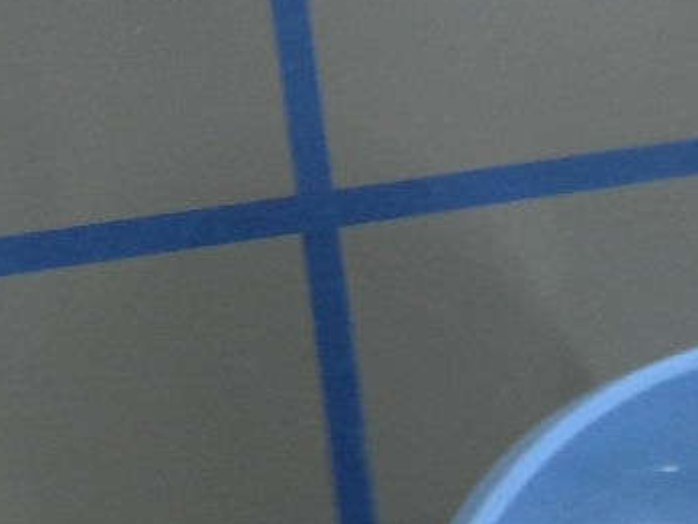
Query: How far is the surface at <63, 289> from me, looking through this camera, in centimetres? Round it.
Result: 23
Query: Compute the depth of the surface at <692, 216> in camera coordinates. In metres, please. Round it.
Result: 0.26
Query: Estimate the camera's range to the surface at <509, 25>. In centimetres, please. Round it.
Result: 25
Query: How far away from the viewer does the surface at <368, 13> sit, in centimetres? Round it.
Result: 25
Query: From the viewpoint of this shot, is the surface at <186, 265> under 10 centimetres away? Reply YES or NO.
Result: NO.
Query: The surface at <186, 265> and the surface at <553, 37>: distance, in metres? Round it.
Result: 0.12
